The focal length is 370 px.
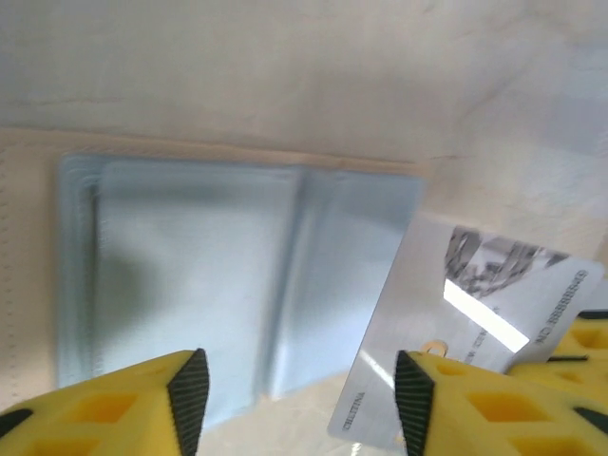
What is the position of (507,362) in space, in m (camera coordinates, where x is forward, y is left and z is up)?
(0.110, -0.063, -0.040)

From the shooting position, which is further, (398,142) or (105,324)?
(398,142)

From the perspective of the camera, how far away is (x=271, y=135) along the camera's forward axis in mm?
119

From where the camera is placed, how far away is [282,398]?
0.174m

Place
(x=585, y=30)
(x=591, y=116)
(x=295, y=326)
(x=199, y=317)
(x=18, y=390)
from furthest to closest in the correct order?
(x=591, y=116) → (x=585, y=30) → (x=295, y=326) → (x=199, y=317) → (x=18, y=390)

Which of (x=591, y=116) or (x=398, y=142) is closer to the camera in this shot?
(x=398, y=142)

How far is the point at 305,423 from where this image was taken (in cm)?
19.6

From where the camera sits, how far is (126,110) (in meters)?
0.090

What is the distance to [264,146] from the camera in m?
0.119

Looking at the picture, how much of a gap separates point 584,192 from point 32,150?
45.4 cm

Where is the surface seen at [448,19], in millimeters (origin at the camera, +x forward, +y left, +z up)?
(151, -62, 86)

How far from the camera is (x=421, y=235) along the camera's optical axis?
0.333 feet

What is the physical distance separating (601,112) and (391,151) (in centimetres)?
27.7

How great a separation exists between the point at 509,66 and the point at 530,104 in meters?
0.045

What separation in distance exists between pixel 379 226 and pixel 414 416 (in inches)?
3.82

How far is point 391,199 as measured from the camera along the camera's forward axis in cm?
16.9

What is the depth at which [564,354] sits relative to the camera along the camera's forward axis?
11.1 centimetres

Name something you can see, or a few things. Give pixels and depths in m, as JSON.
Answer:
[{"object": "card holder", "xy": [199, 276], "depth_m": 0.121}, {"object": "silver credit card", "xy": [456, 323], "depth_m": 0.108}]
